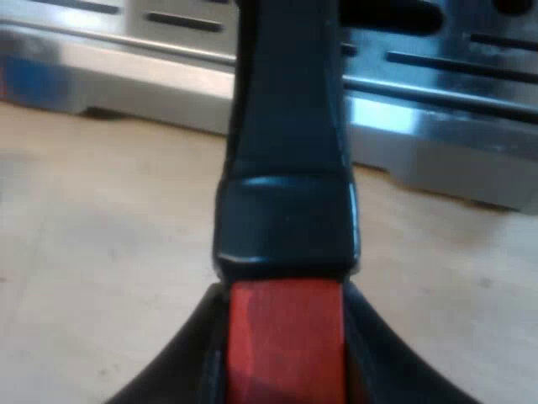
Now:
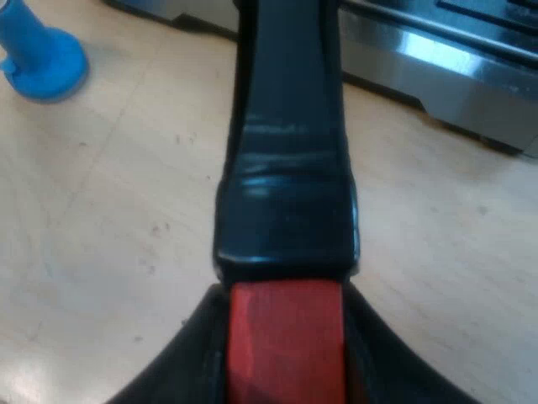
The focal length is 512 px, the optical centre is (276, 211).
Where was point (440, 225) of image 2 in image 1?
[435, 308]
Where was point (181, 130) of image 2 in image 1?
[112, 240]
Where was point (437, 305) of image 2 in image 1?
out of view
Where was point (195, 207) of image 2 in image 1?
[142, 334]
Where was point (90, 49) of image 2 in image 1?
out of view
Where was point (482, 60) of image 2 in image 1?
[451, 117]
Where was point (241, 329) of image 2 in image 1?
moved
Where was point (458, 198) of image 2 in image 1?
[450, 269]
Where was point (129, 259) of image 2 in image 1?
out of view
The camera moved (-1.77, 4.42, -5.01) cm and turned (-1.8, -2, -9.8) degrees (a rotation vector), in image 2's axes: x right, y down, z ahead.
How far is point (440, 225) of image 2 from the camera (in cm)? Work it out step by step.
In image 1: (435, 308)
Lens distortion: small
Corrected for the turn = (435, 308) rotated by (1.8, 2, 9.8) degrees = (436, 320)
Shift in y = 320 - 225 = 95 px
Pixels from centre = 320 - 211 = 109 px
Depth = (focal length * move down - pixels from centre * move ahead) / shift = (512 * 4.42 - 109 * (-5.01)) / 95 = (2263.04 - (-546.09)) / 95 = 2809.13 / 95 = 29.6 cm
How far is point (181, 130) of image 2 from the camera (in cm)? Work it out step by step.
In image 1: (112, 240)
Lens distortion: small
Corrected for the turn = (112, 240) rotated by (1.8, 2, 9.8) degrees = (130, 197)
Shift in y = 197 - 130 = 67 px
Pixels from centre = 197 - 211 = -14 px
Depth = (focal length * move down - pixels from centre * move ahead) / shift = (512 * 4.42 - (-14) * (-5.01)) / 67 = (2263.04 - 70.14) / 67 = 2192.9 / 67 = 32.7 cm
